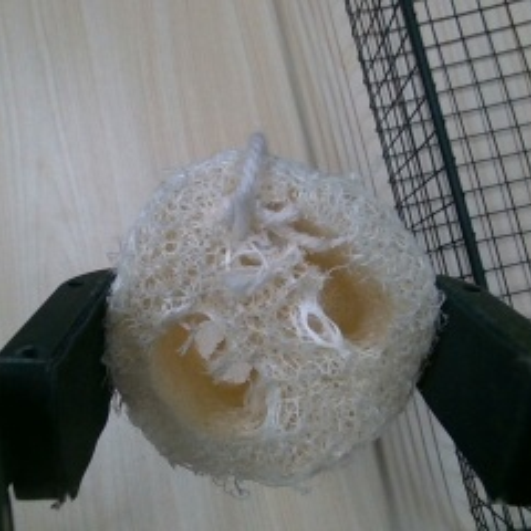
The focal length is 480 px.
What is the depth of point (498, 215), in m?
0.23
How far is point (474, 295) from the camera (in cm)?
8.7
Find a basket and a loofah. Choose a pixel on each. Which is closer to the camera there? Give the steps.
Basket: at (529, 94), depth ≈ 23.7 cm
Loofah: at (275, 299), depth ≈ 8.0 cm
Compare the depths: 8.0 < 23.7
Closer to the camera: loofah
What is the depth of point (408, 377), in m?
0.09
